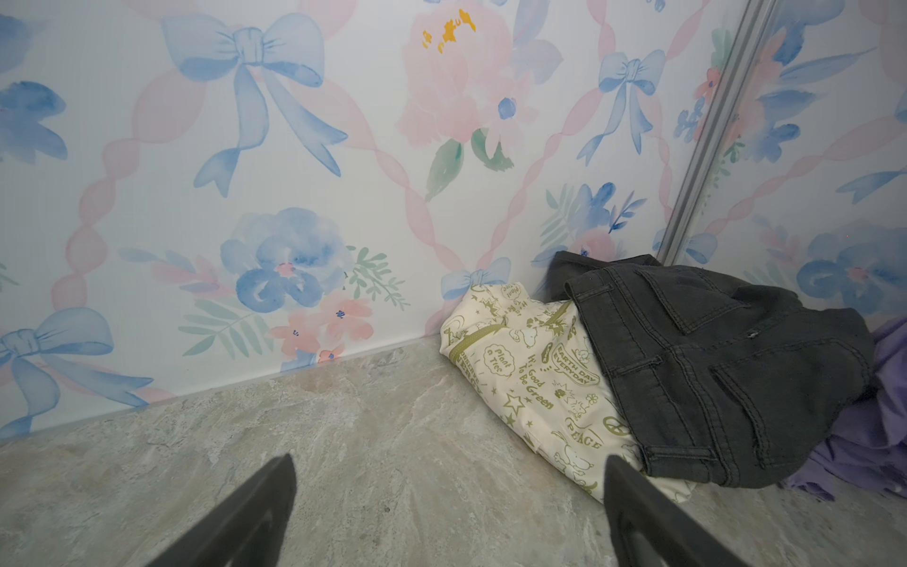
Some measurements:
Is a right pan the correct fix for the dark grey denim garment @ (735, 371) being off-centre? yes
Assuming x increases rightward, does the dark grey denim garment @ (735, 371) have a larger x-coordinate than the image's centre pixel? yes
